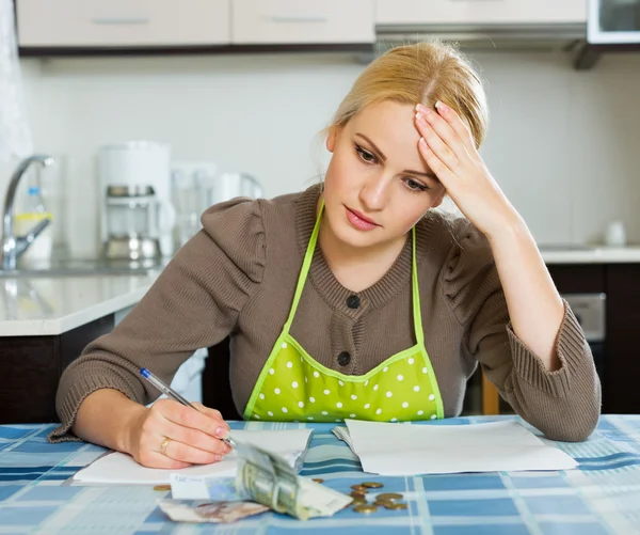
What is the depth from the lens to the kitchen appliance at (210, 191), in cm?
288.7
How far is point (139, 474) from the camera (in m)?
0.92
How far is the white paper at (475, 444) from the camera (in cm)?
96.1
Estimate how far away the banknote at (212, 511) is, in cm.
74.4
